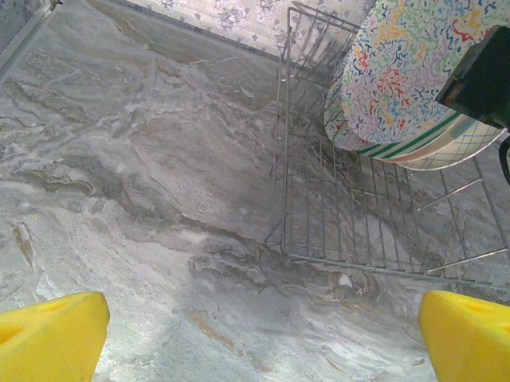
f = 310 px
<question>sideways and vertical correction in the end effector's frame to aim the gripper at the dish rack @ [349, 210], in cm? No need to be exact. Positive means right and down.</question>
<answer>[14, 18]</answer>
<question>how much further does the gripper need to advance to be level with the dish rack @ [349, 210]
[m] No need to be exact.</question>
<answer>0.39</answer>
